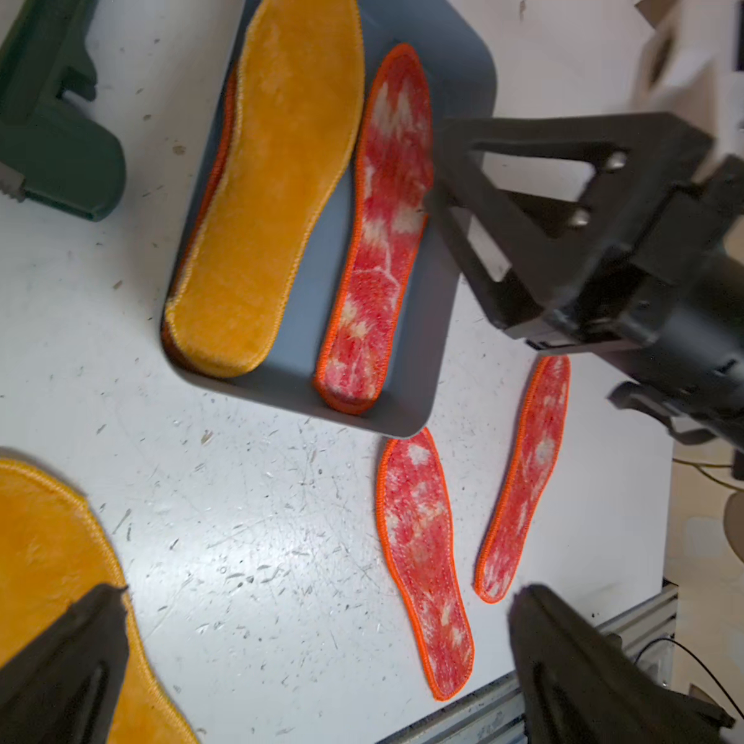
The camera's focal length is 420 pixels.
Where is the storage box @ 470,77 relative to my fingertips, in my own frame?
Move 112 mm to the right, 131 mm up and 309 mm forward.

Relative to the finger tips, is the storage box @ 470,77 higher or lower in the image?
In the image, the storage box @ 470,77 appears higher than the finger tips.

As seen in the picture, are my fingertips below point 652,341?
Yes.

